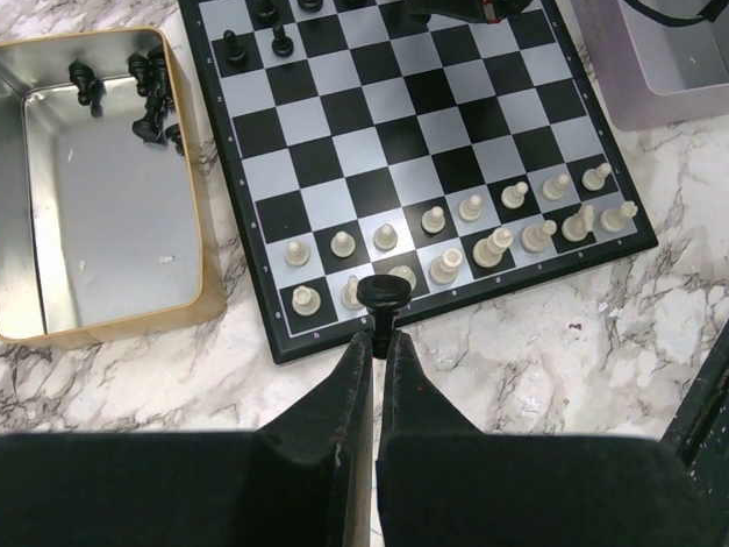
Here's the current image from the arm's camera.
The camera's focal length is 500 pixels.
Input: i need the depth for the board at <370, 144>
Answer in metres.
Output: approximately 0.358 m
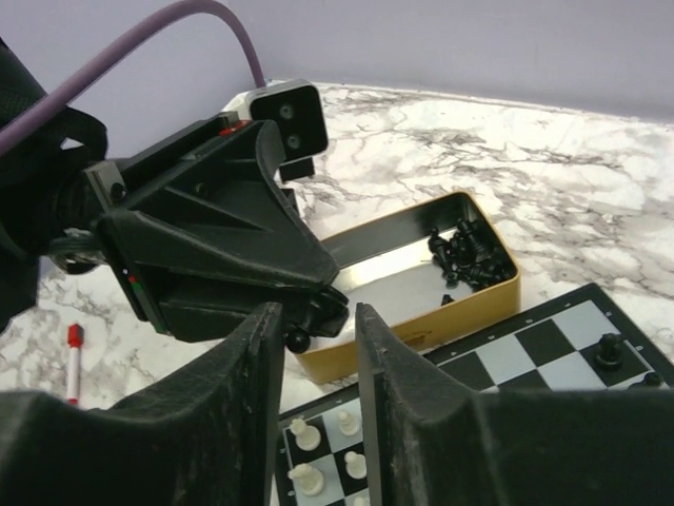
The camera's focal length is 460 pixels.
Input: i need the depth for the red-capped pen at <73, 364>
Answer in metres.
Output: approximately 0.484 m
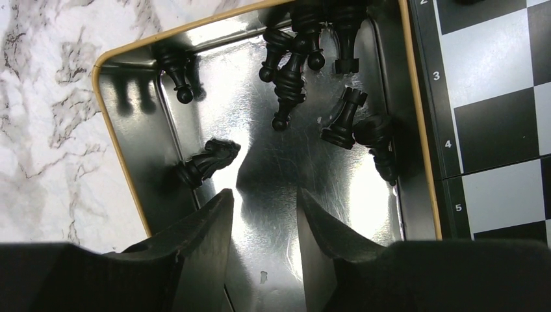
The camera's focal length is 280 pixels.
Input: i need the depth for the gold tin at <124, 163>
Answer in metres.
Output: approximately 0.114 m
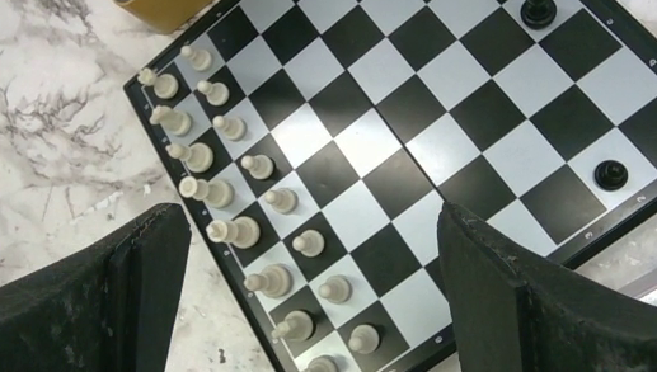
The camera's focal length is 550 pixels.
Input: i need the depth for point <644, 229>
Answer in metres.
Output: approximately 0.292 m
